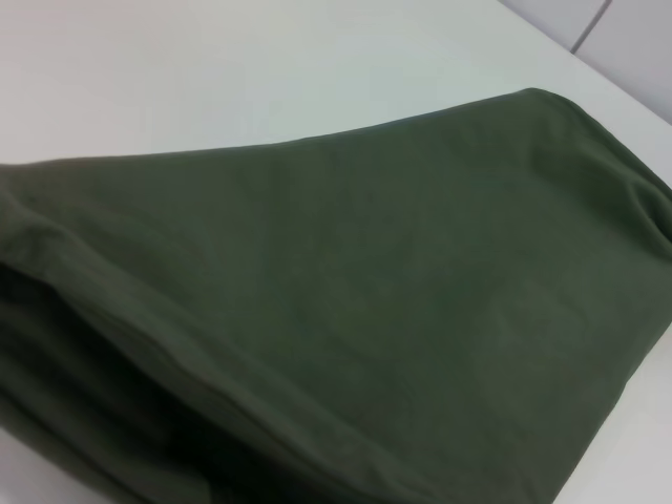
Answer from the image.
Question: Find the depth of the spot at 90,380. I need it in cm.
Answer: 22.0

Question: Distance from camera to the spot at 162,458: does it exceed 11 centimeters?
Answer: Yes

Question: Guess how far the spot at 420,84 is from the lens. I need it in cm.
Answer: 54.0

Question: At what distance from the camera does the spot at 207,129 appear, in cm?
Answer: 36.4

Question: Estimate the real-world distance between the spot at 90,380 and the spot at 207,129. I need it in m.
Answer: 0.184

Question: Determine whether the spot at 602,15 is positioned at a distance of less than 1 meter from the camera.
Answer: Yes

